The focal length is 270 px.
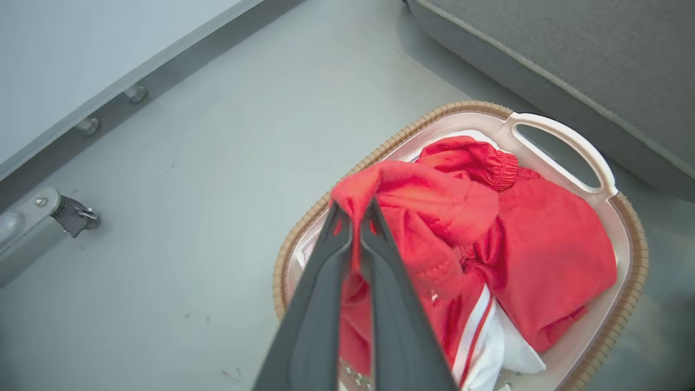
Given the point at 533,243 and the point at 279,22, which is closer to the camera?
the point at 533,243

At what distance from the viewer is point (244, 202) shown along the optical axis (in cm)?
38.8

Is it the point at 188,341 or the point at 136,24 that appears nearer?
the point at 188,341

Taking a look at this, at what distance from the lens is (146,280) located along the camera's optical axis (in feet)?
1.145

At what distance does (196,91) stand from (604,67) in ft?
1.890

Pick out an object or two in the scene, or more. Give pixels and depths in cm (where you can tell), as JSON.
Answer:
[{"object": "seat", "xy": [570, 49], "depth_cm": 27.2}, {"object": "basket", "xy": [564, 136]}, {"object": "red clothing", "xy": [543, 260], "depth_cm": 20.1}]

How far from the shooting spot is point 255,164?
0.409m

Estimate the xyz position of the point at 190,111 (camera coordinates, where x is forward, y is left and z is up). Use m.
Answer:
(0.453, 0.271, 0.131)

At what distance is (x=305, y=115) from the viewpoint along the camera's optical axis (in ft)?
1.434

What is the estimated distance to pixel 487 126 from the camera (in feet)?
0.900

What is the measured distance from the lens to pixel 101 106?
425 mm

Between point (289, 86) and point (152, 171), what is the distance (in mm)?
261

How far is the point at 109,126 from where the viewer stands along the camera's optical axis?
447 millimetres

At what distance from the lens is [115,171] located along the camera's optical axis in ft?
1.354

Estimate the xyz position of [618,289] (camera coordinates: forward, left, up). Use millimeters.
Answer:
(192, -207, -78)

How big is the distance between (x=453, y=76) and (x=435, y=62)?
4.4 centimetres

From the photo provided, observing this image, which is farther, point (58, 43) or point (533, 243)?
point (58, 43)

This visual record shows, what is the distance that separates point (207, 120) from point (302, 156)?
18.2cm
